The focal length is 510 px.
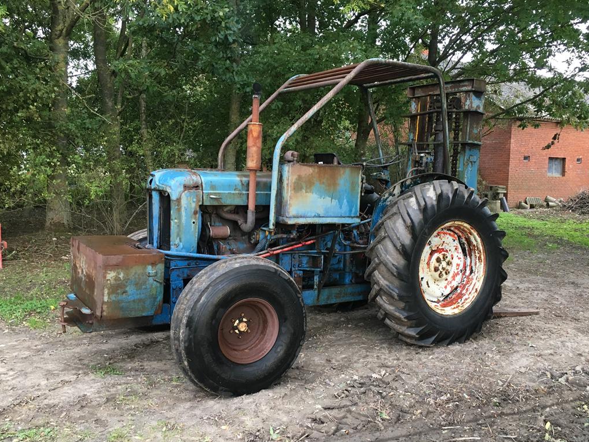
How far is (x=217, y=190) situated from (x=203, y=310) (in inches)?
46.4

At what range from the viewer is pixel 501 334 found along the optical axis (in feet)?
15.9

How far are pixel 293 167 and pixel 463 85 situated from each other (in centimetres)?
289

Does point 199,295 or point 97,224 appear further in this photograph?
point 97,224

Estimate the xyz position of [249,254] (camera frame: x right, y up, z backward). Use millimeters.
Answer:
(-370, -272, -4233)

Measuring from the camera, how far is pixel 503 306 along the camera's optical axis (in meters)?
5.88

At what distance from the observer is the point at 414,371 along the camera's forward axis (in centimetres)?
391

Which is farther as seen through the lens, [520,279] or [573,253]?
[573,253]

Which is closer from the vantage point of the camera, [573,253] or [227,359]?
[227,359]

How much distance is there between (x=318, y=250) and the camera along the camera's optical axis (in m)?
4.55

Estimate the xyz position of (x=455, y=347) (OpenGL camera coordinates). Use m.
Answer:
(1.41, -1.10, -4.45)

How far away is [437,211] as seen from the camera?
4.38m

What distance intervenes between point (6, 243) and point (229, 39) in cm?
476

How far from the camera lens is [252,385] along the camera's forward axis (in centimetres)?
350

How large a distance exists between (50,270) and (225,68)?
404 centimetres

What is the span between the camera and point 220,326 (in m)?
3.51

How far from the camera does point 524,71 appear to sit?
416 inches

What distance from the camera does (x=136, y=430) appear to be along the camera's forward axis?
10.0ft

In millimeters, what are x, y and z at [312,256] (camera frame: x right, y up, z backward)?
(162, -317, -4584)

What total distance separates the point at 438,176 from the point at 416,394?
2219mm

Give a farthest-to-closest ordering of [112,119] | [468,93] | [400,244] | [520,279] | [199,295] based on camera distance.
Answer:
[112,119]
[520,279]
[468,93]
[400,244]
[199,295]

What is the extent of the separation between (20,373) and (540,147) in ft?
69.4

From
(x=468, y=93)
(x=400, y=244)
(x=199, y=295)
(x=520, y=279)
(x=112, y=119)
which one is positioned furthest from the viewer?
(x=112, y=119)
